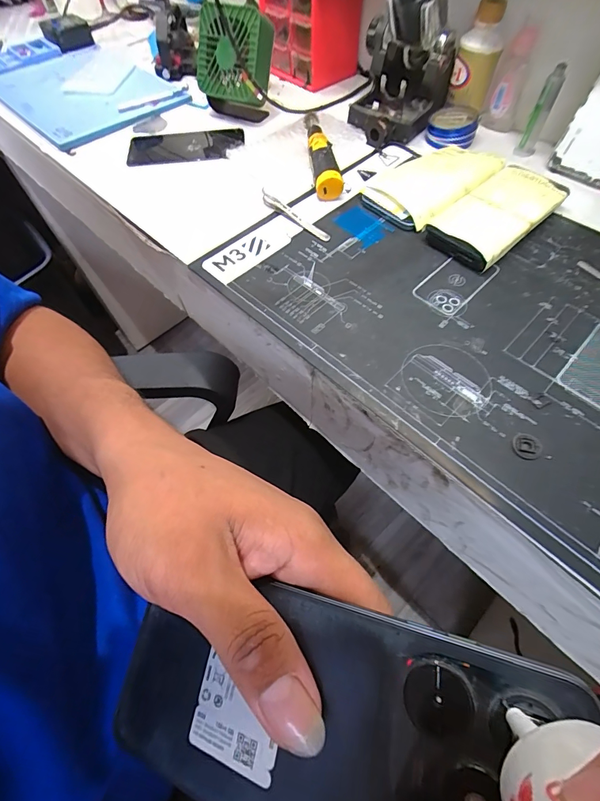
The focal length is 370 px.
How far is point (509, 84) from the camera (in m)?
0.469
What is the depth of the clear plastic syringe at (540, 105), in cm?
45.1
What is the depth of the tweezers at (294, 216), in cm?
41.8
